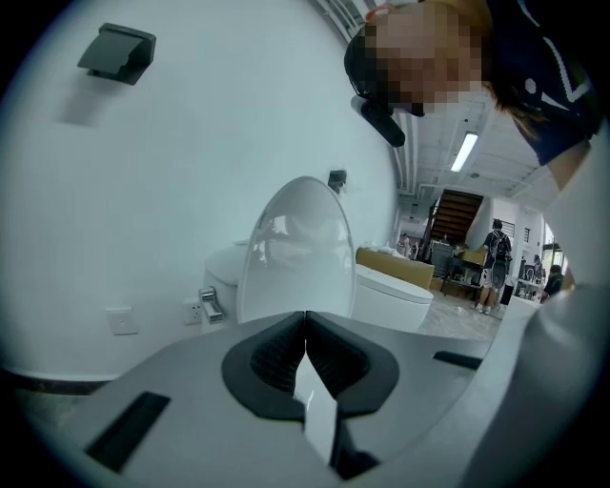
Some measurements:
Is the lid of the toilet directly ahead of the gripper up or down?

It is up.

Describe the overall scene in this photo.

A wide-angle view looks past a gripper with dark jaws toward white toilets beside a plain white wall. A person wearing dark headgear leans in at the upper right, with their face pixelated. Behind them is a large room with a staircase, ceiling lights, other people and assorted items.

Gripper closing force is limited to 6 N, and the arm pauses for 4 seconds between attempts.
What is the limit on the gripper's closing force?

The closing force is limited to 6 N.

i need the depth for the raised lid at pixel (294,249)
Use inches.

11.2

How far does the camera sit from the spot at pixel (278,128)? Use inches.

21.1

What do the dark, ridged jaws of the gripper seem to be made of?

They seem to be made of black rubber or a similar flexible plastic.

